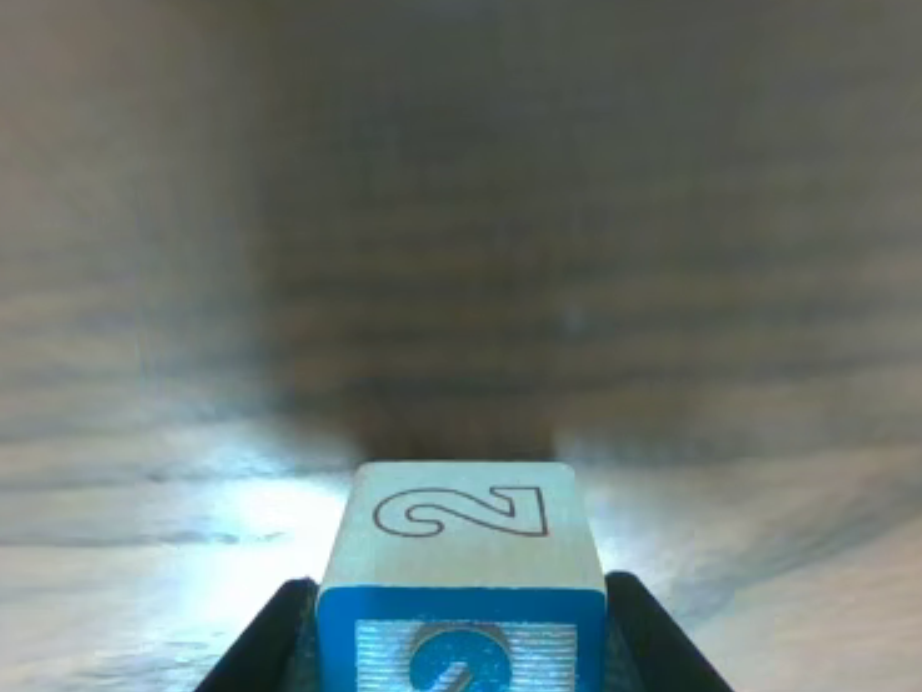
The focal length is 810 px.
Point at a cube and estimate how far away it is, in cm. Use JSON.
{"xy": [463, 585], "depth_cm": 8.0}
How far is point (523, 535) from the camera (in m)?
0.091
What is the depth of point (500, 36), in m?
0.116
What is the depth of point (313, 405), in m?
0.126
